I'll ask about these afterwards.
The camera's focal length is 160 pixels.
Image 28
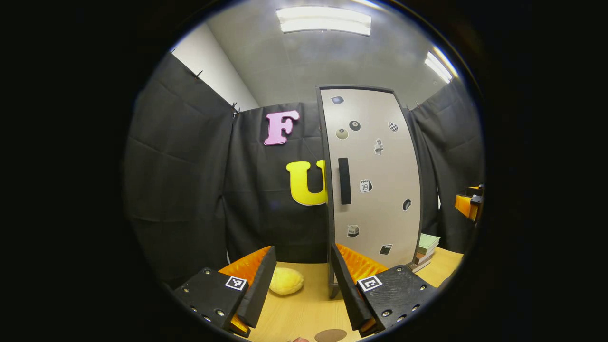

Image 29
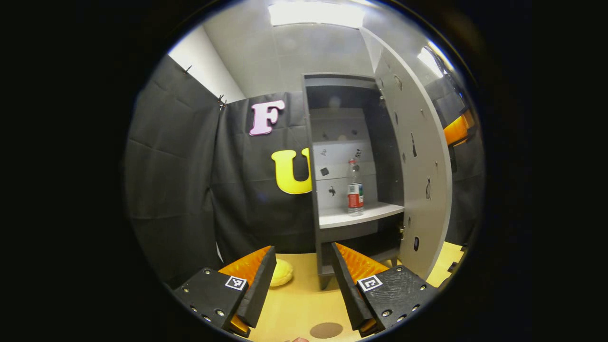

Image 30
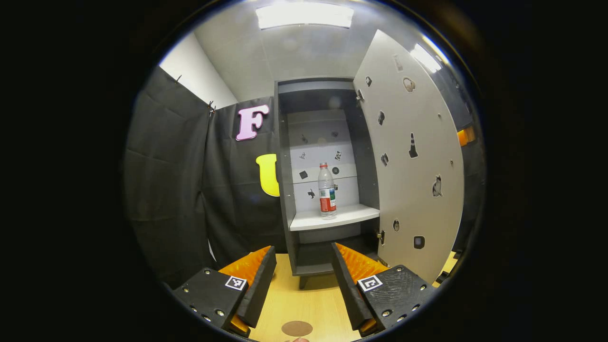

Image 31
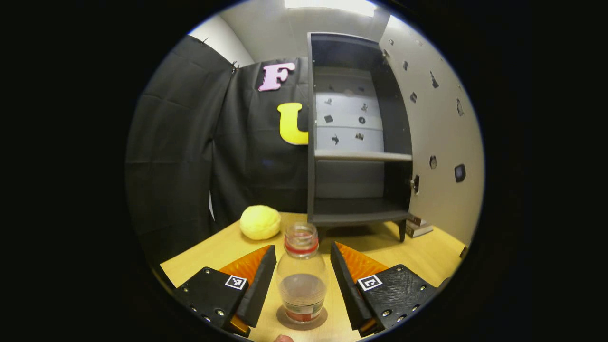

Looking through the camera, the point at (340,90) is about 0.67 meters away.
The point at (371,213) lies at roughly 0.43 meters from the camera.
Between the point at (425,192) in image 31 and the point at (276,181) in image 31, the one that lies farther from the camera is the point at (276,181) in image 31.
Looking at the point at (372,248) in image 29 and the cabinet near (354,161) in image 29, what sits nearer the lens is the point at (372,248) in image 29.
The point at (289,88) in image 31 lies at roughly 0.89 meters from the camera.
